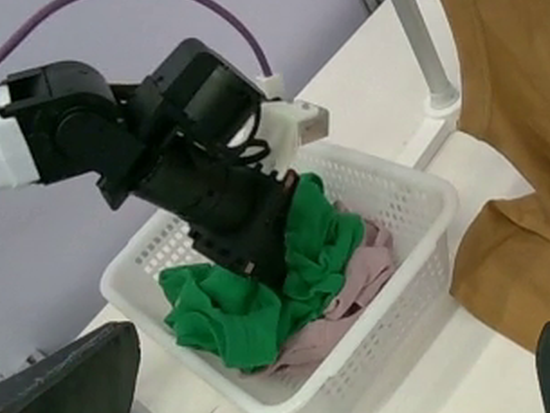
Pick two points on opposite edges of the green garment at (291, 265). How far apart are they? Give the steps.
Physical size ≈ 20.8 cm
Edges: (179, 343), (359, 219)
Apparent size = √((359 − 179)² + (343 − 219)²) = 219 px
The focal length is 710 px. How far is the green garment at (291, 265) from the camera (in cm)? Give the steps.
Distance from the camera = focal length × physical size / apparent size = 710 × 20.8 / 219 = 67.4 cm
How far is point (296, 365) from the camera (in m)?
0.681
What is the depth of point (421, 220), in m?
0.680
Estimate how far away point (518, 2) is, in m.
0.530
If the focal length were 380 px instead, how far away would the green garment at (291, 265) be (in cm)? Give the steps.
Distance from the camera = focal length × physical size / apparent size = 380 × 20.8 / 219 = 36.1 cm
